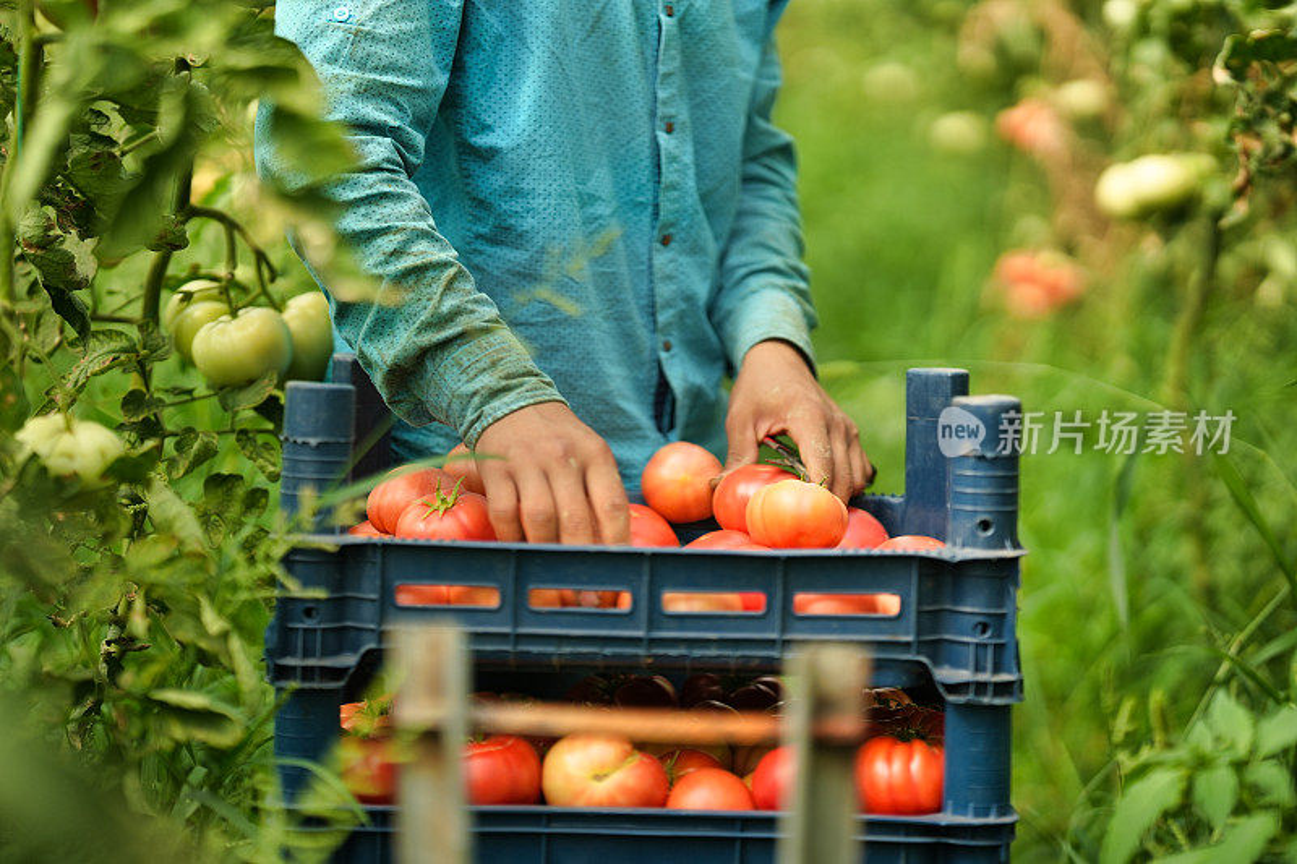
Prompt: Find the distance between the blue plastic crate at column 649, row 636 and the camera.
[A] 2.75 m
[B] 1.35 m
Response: B

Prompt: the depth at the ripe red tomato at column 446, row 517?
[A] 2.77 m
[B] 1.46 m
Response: B

